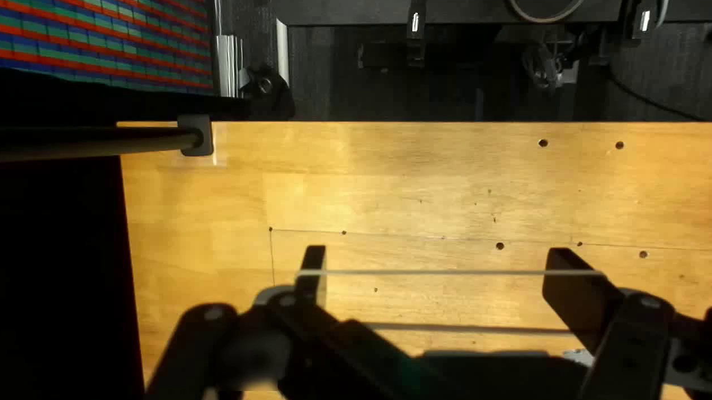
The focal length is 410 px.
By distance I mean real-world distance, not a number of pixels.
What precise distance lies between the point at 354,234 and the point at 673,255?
0.374 meters

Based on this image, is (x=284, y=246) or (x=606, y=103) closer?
(x=284, y=246)

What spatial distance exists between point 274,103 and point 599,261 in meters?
1.041

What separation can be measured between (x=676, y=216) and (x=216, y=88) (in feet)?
3.982

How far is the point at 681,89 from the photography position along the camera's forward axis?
113.8cm

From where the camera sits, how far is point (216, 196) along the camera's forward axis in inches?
22.51

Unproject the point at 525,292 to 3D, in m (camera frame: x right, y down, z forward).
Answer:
(0.211, 0.115, 0.511)

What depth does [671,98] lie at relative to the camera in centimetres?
114.7

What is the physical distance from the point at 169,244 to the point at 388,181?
1.094 feet

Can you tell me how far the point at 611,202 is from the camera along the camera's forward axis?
0.473 meters

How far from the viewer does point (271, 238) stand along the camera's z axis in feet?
1.858

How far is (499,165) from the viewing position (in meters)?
0.489

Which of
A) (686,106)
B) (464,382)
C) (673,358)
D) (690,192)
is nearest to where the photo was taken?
(464,382)

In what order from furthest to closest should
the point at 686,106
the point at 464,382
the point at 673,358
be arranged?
the point at 686,106, the point at 673,358, the point at 464,382

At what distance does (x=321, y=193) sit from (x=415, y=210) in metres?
0.124

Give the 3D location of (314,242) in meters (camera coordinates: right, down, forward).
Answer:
(-0.056, 0.057, 0.555)

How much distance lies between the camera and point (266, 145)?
54.3 centimetres

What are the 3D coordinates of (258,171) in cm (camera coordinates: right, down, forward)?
(-13.0, -3.8, 55.2)

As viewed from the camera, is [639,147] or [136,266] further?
[136,266]

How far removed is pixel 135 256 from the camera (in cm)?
61.5

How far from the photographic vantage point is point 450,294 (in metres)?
0.530

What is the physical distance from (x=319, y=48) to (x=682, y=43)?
1.014 m
